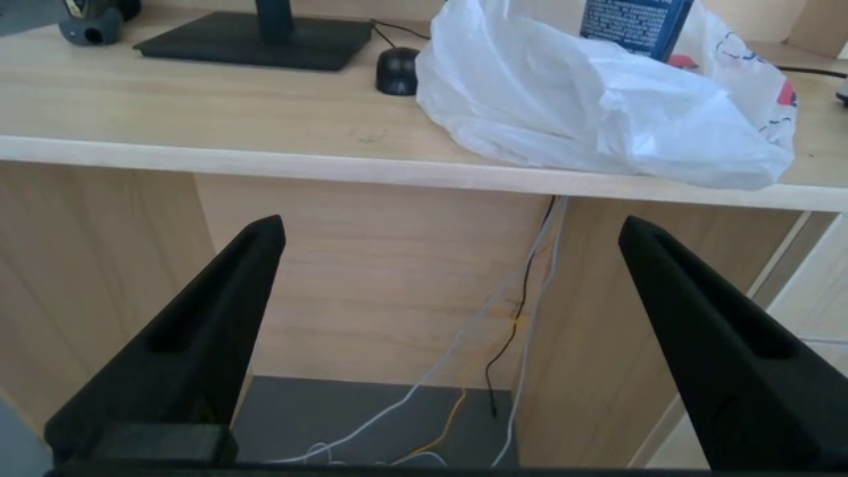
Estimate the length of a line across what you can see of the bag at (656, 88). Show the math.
Actual size ≈ 28.6 cm
Endpoints: (416, 60), (796, 105)
Apparent size = √((796 - 416)² + (105 - 60)²) = 383 px
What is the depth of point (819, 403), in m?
0.07
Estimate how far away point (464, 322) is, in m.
0.99
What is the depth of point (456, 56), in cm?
31.5
